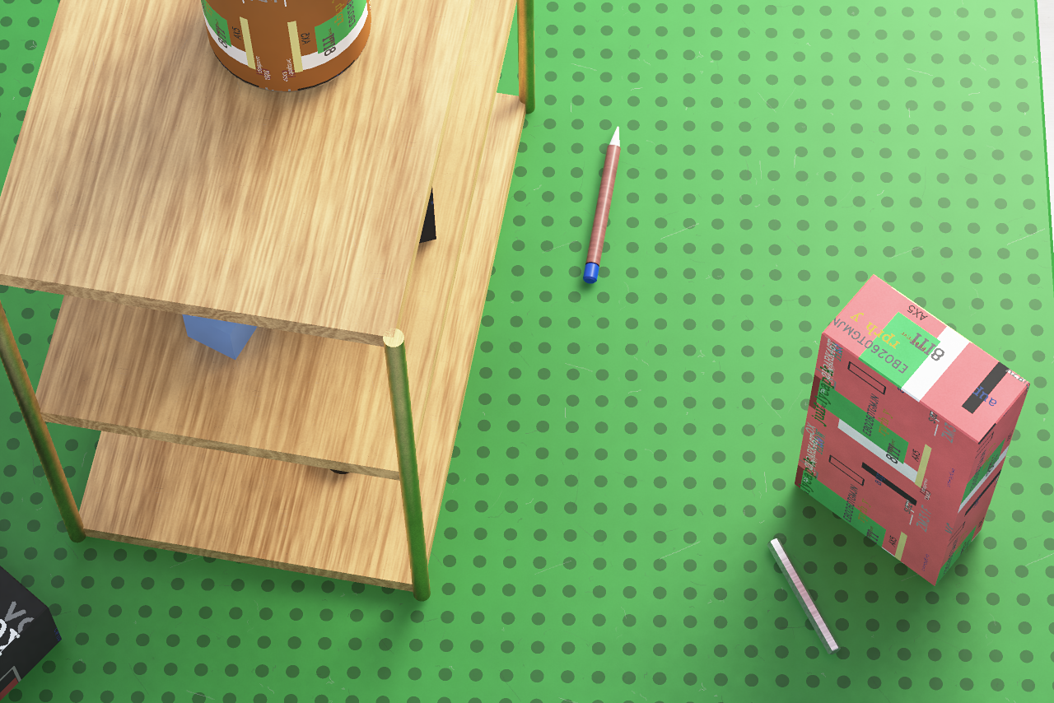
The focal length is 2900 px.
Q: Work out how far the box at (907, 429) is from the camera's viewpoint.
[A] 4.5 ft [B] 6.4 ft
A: [A] 4.5 ft
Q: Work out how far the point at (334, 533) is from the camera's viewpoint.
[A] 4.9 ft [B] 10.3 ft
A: [A] 4.9 ft
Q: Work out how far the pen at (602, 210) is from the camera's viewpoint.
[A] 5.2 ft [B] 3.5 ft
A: [A] 5.2 ft
